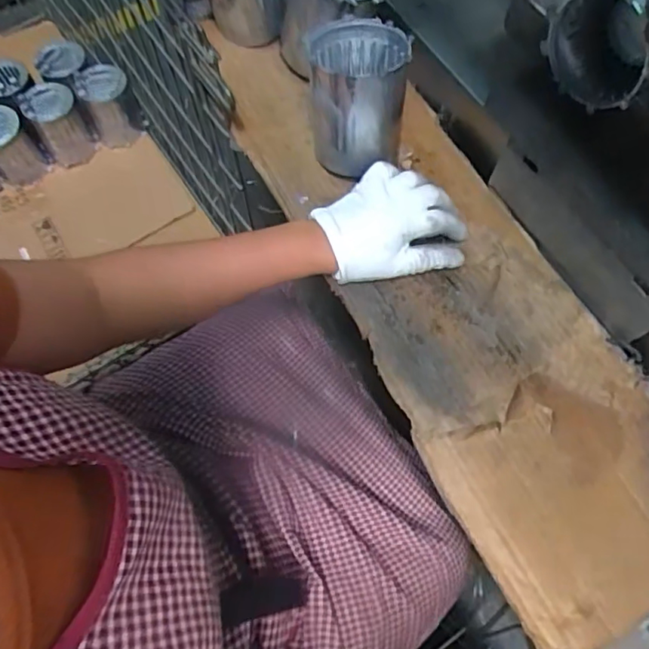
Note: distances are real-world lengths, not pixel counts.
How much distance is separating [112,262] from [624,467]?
46.5 cm

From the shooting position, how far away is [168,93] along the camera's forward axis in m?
0.745

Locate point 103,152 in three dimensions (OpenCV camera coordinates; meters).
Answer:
(-0.417, -0.323, 1.047)

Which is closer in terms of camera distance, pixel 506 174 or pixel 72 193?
pixel 506 174

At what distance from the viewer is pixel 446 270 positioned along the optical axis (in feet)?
1.766

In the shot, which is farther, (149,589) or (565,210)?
(565,210)

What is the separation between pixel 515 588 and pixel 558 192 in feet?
1.119

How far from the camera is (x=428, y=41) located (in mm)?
597

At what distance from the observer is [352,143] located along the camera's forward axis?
21.09 inches

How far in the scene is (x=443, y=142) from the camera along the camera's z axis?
1.977 feet

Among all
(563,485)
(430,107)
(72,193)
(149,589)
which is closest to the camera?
(149,589)

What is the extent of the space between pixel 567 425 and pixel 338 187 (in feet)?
1.033

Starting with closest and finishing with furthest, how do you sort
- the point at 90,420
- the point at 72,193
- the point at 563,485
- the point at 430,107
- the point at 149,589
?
the point at 149,589, the point at 90,420, the point at 563,485, the point at 430,107, the point at 72,193

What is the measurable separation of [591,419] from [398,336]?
0.183m

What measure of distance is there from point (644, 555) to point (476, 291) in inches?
10.21

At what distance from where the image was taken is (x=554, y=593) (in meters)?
0.431

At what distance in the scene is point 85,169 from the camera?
106.5 centimetres

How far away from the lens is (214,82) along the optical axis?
0.546 metres

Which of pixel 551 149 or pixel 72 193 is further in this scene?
pixel 72 193

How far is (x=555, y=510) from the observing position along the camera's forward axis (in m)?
0.457

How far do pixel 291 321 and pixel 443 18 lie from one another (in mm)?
401

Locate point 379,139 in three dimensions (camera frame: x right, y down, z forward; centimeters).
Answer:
(5.4, -18.0, 54.1)

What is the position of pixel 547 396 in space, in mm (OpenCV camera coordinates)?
(198, 64, 494)
